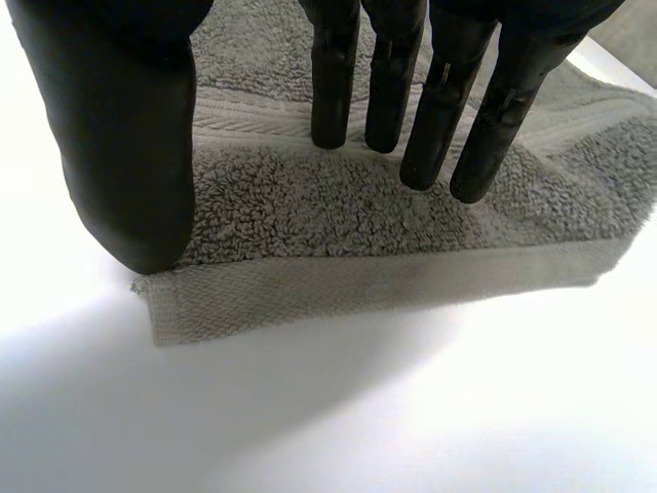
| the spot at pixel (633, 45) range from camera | 22.9 inches |
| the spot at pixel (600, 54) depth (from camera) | 22.6 inches |
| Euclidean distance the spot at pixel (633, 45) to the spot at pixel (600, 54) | 2.2 inches |
